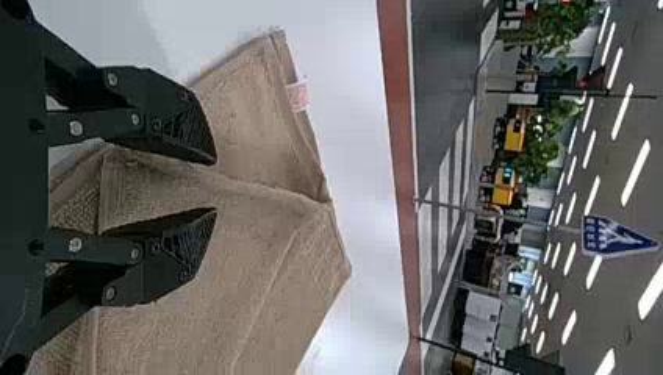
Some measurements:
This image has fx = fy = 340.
Question: The soft ridge at pixel <258, 189> is how far from the camera?
Answer: Approximately 274 millimetres.

Question: whether the little pink-and-white label at pixel <299, 96> is farther from the viewer than the point at <346, 60>
Answer: Nope.

Question: What's the additional depth of the point at <538, 247> compared with the point at <77, 160>?
Answer: Roughly 8940 millimetres farther from the camera.

Question: Tell me the distance between the little pink-and-white label at pixel <299, 96> and the soft ridge at pixel <258, 189>.
Answer: 94 millimetres

Question: Is the point at <355, 164> nearer the camera than the point at <172, 311>, or is it the reverse?
Answer: The point at <172, 311> is nearer the lens.

